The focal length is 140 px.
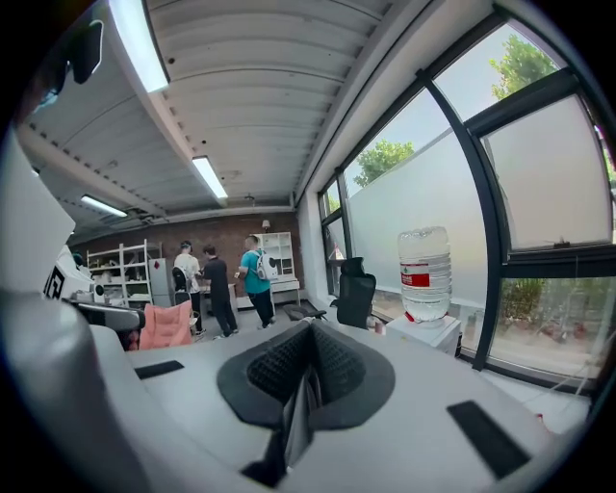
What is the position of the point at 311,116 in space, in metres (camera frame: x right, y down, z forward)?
(0.030, -1.693, 1.517)

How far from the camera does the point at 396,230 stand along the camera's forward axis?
4.638ft

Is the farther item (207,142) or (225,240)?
(225,240)

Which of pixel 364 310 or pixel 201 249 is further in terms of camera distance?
pixel 201 249

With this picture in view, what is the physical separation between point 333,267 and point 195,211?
3.98m

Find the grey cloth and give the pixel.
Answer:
(292,424)

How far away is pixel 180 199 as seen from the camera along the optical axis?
2.88 metres

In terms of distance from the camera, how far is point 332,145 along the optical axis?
1.75 meters

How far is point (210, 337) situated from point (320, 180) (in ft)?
11.96

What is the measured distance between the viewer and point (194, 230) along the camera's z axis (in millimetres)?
3444

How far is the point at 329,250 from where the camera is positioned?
319.7 centimetres

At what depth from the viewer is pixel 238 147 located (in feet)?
6.08

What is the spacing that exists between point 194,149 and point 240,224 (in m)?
2.35

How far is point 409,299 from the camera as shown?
24.00 inches

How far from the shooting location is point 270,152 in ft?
7.00

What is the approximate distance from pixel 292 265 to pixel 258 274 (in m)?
1.90

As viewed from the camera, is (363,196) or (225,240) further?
(225,240)

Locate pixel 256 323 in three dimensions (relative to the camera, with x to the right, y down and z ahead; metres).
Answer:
(-1.099, 1.586, 2.756)
